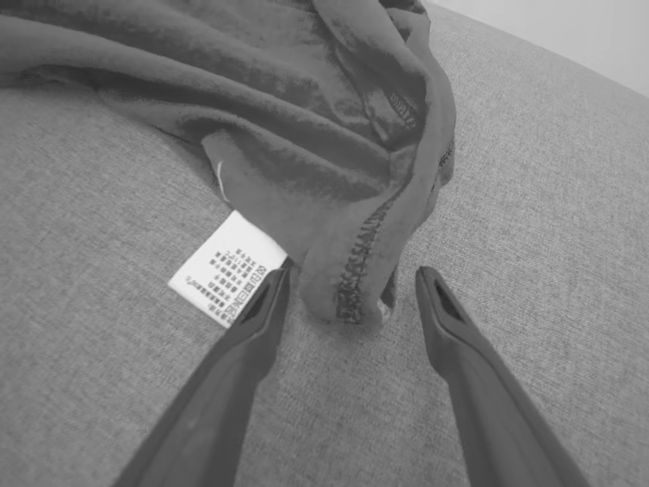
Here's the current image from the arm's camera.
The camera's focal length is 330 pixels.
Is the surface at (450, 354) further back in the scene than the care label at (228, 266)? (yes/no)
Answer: No.
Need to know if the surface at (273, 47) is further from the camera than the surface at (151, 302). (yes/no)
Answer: Yes.
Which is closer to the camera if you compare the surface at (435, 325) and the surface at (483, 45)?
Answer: surface at (435, 325)
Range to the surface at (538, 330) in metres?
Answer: 0.113
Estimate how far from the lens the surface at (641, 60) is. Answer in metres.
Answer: 0.368
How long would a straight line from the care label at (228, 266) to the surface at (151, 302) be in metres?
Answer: 0.027
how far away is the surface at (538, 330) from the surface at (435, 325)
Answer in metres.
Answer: 0.057
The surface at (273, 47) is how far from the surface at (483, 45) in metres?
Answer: 0.173
